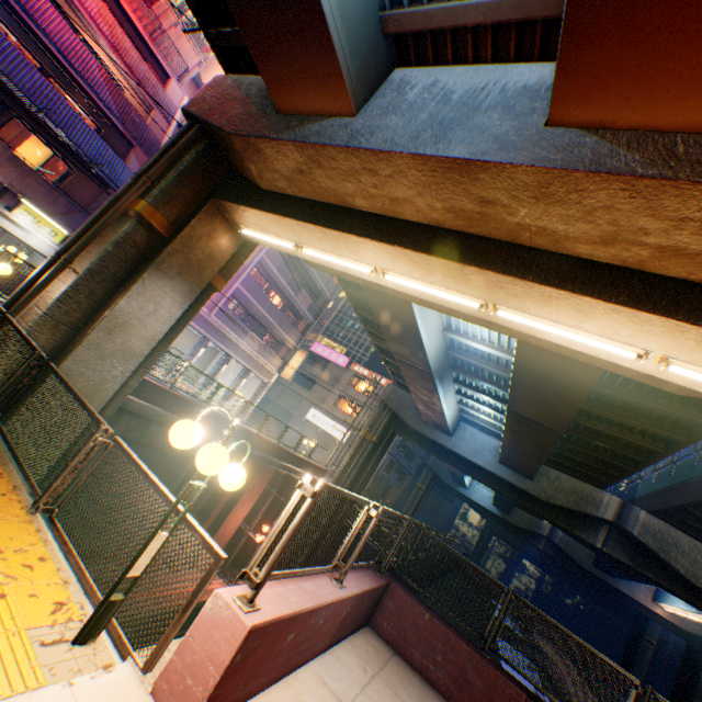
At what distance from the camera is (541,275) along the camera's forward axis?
5.30 meters

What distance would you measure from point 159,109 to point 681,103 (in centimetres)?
2677

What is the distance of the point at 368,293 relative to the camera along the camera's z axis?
41.3 feet

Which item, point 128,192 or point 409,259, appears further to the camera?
point 128,192

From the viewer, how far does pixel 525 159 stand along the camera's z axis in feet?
15.0

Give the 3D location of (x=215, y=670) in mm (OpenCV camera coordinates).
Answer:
(-1141, 2694, 2957)

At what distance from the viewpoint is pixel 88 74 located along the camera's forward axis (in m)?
17.4

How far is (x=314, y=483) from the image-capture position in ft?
12.6

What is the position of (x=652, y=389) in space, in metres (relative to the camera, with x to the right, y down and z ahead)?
(9.44, 1.22, 11.00)

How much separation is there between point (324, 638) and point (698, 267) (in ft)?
23.0

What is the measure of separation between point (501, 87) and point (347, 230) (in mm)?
3390

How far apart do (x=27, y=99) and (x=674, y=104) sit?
67.7 feet

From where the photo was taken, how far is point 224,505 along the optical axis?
17672 millimetres

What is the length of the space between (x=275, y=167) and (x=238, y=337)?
22.9 meters

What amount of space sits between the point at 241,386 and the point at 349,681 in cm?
2863

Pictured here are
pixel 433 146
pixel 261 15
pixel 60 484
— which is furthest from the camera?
pixel 261 15

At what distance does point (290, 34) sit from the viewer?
19.1ft

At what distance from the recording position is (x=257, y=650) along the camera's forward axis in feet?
10.9

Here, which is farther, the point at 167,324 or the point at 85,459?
the point at 167,324

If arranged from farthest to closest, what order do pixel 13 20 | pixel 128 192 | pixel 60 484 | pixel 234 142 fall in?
pixel 13 20 > pixel 128 192 > pixel 234 142 > pixel 60 484

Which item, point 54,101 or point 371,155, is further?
point 54,101

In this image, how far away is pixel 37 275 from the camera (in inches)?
321

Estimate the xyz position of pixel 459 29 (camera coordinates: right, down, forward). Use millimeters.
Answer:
(1693, -5045, 5500)
